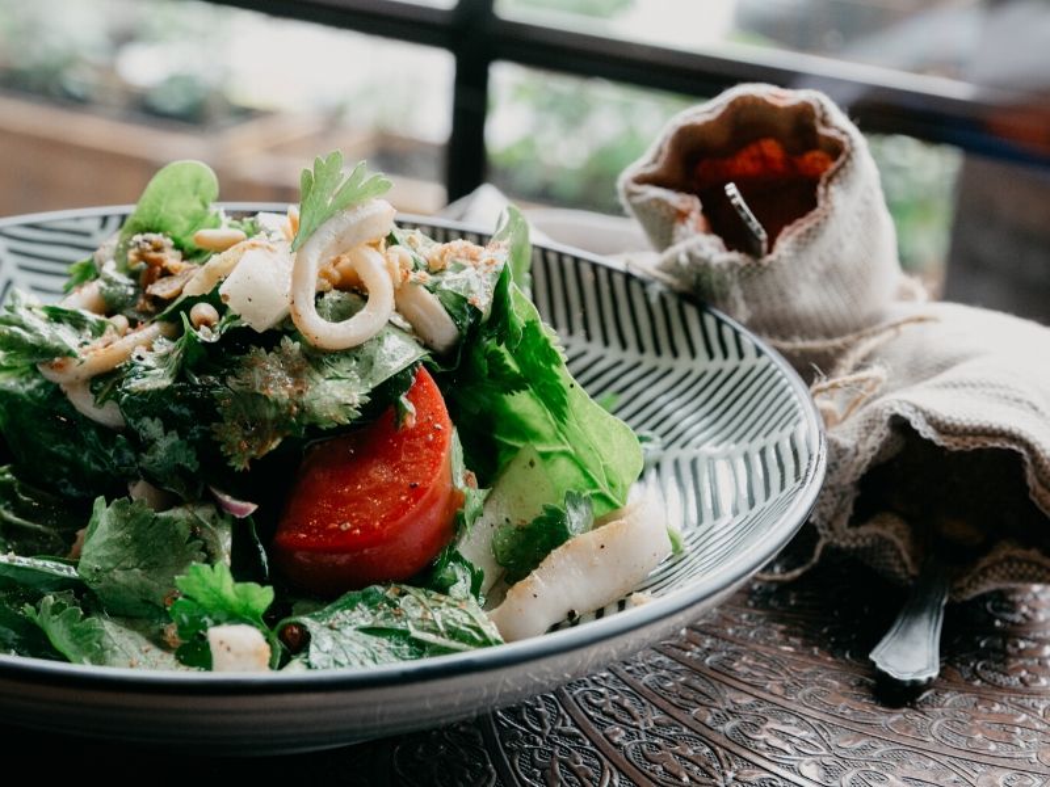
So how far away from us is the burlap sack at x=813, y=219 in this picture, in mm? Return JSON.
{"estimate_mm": 521}
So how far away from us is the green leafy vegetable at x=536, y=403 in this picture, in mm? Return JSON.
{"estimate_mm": 463}
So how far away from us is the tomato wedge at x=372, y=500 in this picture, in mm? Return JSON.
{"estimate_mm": 419}
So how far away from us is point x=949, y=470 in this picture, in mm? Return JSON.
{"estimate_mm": 492}
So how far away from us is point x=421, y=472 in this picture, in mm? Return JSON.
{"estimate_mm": 425}
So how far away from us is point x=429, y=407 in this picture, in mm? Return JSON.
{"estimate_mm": 434}
